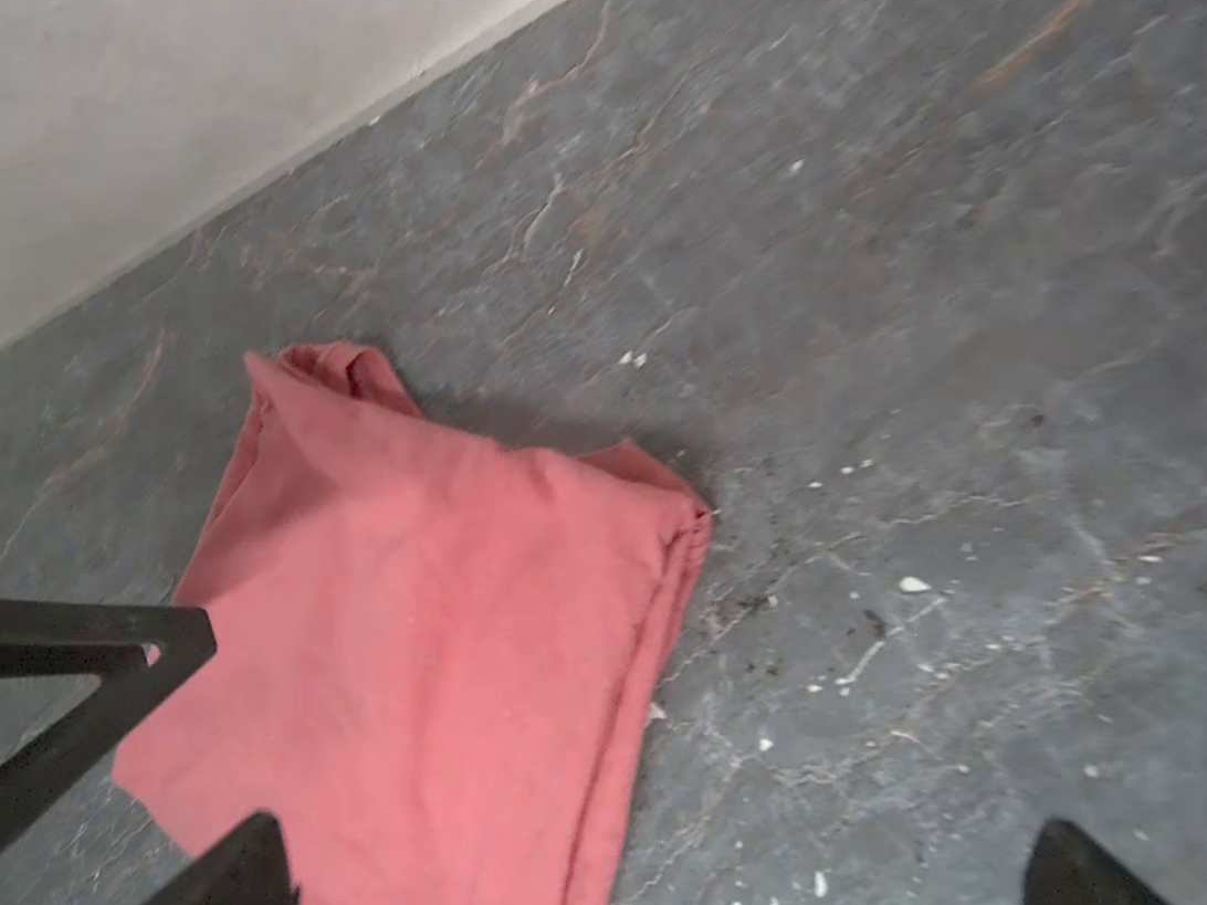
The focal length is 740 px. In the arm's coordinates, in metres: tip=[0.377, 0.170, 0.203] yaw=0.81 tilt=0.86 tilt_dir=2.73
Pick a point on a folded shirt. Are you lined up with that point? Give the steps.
Folded shirt: at (427, 681)
Where the gripper would land if it went straight down: (856, 748)
Error right in the image ≈ -0.168 m
Error up in the image ≈ 0.023 m
Image right, in the arm's axes = (cos(yaw), sin(yaw)) = (cos(0.81), sin(0.81)) = (0.689, 0.724)
Image up, in the arm's axes = (-sin(yaw), cos(yaw)) = (-0.724, 0.689)
Move = error right * image right + error up * image up = -0.168 * (0.689, 0.724) + 0.023 * (-0.724, 0.689) = (-0.132, -0.106) m
Goal = tip + move = (0.377, 0.170) + (-0.132, -0.106) = (0.245, 0.064) m
Length of the move = sqrt((-0.132)^2 + (-0.106)^2) = 0.169 m
Lined up (within 0.02 m)? 0.169 >= 0.02, so no
